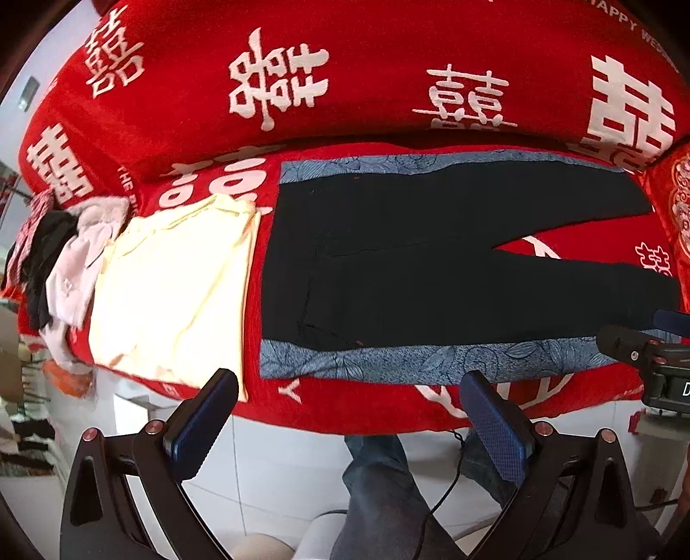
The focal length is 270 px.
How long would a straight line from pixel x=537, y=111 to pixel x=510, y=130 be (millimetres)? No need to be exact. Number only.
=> 76
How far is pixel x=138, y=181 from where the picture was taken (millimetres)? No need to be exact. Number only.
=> 554
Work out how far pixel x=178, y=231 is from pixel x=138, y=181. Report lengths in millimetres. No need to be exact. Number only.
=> 368
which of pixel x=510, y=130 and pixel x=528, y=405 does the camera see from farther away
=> pixel x=510, y=130
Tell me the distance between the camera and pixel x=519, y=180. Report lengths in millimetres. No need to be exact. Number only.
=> 354
